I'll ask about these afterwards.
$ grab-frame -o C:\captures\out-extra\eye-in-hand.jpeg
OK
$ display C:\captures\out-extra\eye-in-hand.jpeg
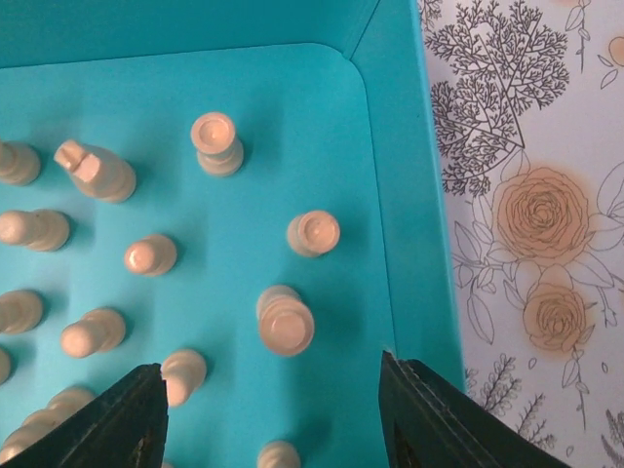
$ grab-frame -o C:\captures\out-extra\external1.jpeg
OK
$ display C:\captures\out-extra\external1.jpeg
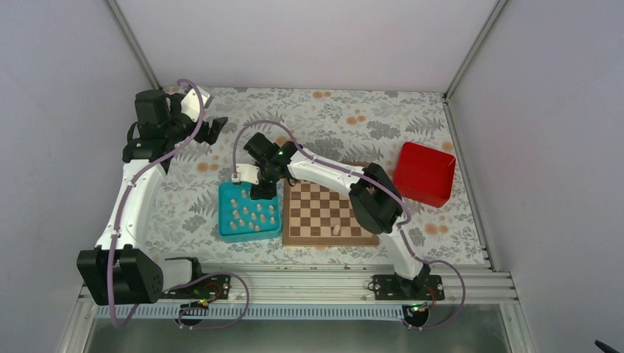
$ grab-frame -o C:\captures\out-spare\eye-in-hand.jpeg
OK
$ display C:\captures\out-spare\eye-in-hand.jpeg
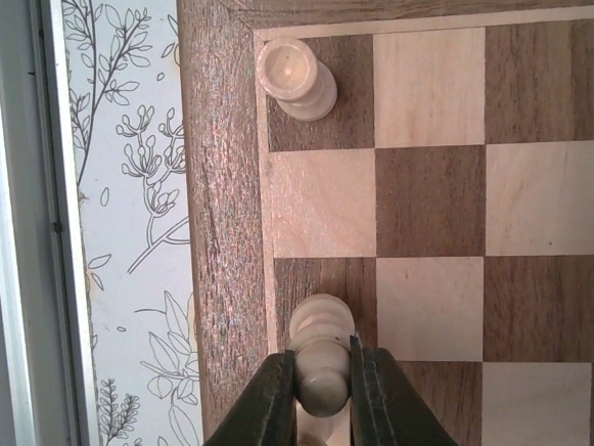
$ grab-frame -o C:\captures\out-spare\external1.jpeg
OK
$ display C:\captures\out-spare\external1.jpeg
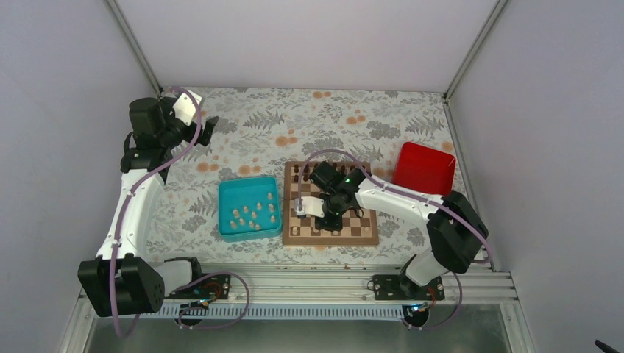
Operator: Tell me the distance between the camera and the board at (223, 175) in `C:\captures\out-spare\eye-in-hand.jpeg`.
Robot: 13.0 cm
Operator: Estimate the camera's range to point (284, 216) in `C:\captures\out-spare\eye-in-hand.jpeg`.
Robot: 12.8 cm
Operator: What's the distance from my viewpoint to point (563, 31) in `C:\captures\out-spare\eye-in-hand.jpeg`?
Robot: 10.9 cm
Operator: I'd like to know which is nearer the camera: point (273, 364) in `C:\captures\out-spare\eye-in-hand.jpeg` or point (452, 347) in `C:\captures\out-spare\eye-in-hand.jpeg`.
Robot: point (273, 364) in `C:\captures\out-spare\eye-in-hand.jpeg`
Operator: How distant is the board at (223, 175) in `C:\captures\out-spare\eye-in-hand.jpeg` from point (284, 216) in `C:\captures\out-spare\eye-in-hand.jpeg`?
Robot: 2.2 cm
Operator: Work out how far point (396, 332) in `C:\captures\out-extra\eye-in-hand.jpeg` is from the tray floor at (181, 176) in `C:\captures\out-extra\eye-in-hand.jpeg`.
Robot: 10.0 cm
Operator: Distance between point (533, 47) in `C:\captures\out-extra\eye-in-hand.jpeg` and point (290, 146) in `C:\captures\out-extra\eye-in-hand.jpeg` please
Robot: 11.0 cm
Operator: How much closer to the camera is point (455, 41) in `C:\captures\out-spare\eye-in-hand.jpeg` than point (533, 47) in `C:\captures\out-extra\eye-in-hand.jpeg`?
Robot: 6.6 cm
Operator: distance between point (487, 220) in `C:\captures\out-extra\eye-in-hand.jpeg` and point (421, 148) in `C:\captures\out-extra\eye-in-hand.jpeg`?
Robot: 7.3 cm
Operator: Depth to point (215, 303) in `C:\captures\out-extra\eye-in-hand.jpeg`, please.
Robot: 15.4 cm
